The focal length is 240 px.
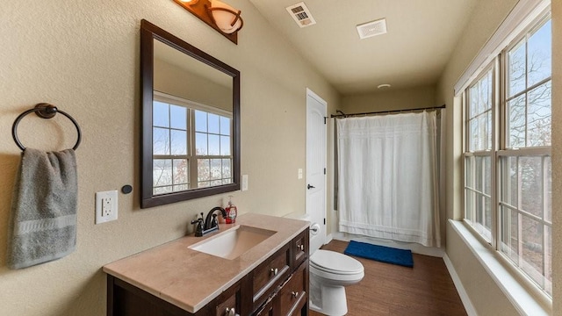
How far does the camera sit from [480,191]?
1983 mm

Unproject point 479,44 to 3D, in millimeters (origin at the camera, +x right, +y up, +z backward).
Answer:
(1490, 856, -1775)

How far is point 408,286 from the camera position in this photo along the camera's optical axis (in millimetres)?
2354

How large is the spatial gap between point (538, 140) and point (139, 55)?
1960 millimetres

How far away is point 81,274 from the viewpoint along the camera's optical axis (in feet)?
2.89

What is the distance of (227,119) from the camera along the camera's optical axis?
5.13 ft

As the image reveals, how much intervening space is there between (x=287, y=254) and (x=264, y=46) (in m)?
1.65

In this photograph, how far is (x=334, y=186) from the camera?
12.1 ft

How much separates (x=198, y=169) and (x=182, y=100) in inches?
15.4

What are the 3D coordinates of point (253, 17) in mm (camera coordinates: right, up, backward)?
(-219, 1107, -1865)

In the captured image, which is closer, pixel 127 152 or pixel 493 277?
pixel 127 152

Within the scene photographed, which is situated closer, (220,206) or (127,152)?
(127,152)

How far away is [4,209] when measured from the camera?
72 centimetres

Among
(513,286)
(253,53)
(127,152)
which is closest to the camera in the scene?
(127,152)

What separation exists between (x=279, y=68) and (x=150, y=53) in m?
1.33

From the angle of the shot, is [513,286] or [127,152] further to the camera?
[513,286]

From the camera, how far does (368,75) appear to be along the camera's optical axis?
130 inches

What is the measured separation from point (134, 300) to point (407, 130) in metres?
3.33

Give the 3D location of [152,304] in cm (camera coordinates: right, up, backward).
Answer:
(-45, -51, -82)

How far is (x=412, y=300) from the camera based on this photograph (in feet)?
6.98

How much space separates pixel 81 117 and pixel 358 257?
3.09m

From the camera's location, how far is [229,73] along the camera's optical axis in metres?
1.59

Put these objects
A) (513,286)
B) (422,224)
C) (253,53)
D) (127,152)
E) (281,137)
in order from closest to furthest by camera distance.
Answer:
(127,152) < (513,286) < (253,53) < (281,137) < (422,224)
